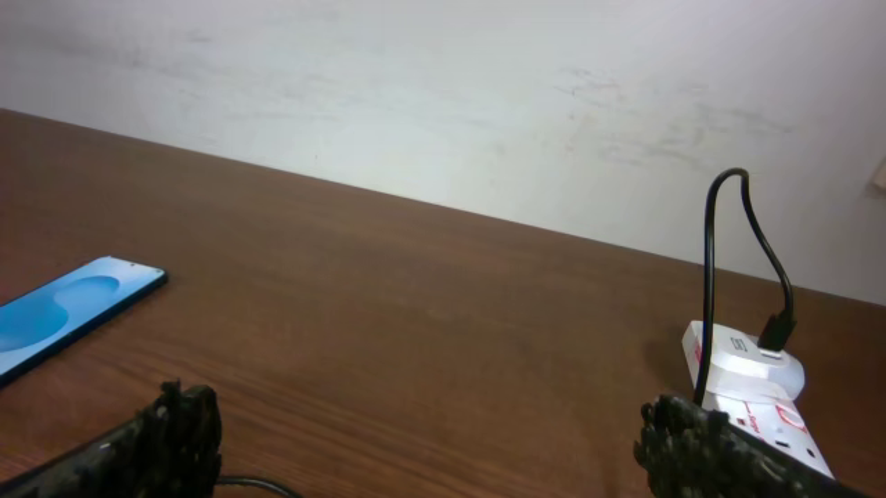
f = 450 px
1. In order to align with the phone, should the arm translate left or right?
left
2. how far forward along the gripper's axis is the phone relative to the finger tips
No need to be exact. Don't use digits.
twenty-two centimetres
